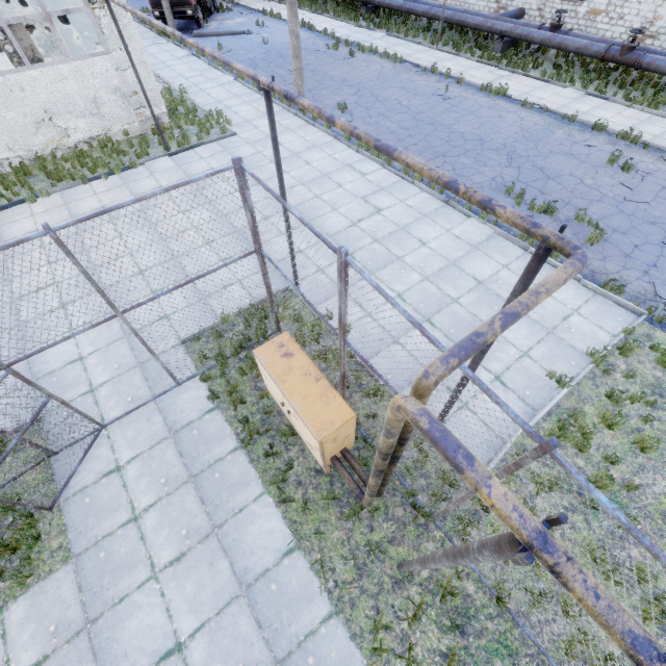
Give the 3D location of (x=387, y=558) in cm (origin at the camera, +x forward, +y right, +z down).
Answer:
(523, 86, 354)

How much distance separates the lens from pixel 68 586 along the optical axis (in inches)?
201

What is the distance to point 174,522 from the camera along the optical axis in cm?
559

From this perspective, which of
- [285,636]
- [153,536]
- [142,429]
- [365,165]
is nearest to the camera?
[285,636]

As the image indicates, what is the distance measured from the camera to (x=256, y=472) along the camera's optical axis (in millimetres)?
6031

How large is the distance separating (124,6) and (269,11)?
2463 cm

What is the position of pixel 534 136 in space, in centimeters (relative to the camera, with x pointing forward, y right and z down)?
(1349, 816, -795)

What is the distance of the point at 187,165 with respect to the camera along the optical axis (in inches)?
501

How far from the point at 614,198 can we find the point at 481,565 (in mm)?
12064

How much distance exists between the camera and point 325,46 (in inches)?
849

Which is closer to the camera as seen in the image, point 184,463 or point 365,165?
point 184,463

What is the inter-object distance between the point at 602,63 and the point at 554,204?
14879 mm

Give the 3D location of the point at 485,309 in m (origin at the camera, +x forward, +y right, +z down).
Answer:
(8.18, 3.74, -0.58)

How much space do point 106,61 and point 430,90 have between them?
1417 cm

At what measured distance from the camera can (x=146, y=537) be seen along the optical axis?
215 inches

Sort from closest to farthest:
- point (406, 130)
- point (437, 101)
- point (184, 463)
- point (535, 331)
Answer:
point (184, 463) < point (535, 331) < point (406, 130) < point (437, 101)

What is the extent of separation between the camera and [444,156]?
12703 mm

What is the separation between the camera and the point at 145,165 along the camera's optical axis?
12.8m

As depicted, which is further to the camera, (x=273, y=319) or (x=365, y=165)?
(x=365, y=165)

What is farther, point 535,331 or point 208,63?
point 208,63

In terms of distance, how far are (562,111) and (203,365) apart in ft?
59.0

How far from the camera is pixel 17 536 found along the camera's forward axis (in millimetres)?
5523

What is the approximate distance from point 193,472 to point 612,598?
6.15 metres
